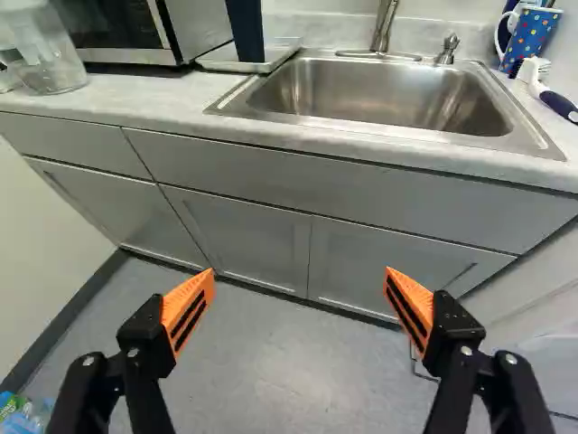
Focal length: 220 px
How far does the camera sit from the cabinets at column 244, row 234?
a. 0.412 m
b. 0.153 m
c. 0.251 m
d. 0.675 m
d. 0.675 m
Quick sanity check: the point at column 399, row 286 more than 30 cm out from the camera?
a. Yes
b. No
b. No
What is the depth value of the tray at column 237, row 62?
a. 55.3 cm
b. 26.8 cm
a. 55.3 cm
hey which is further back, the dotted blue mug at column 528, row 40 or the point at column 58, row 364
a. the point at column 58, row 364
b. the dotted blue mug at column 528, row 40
a. the point at column 58, row 364
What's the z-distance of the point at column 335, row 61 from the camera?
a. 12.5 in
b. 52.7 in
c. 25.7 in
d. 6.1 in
c. 25.7 in
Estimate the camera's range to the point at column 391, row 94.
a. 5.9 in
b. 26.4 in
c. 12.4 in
b. 26.4 in
